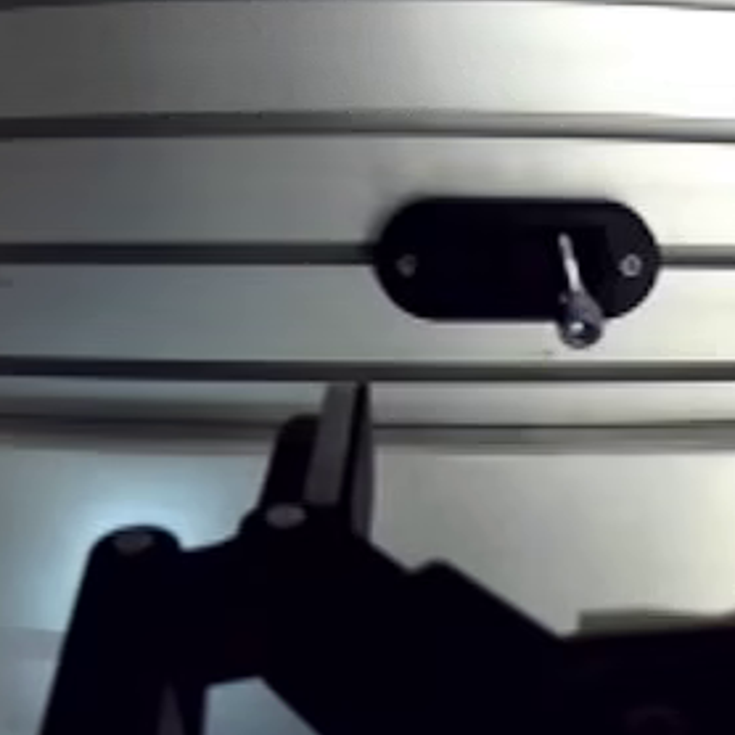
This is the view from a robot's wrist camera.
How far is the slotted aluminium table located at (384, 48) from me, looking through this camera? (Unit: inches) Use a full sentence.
The z-distance from the camera to the slotted aluminium table is 14 inches.
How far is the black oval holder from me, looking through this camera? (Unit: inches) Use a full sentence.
The z-distance from the camera to the black oval holder is 14 inches.
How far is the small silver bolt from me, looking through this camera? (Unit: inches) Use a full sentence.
The z-distance from the camera to the small silver bolt is 14 inches.
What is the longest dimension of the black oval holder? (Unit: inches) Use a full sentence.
In real life, the black oval holder is about 4 inches long.
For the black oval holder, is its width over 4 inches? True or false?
False
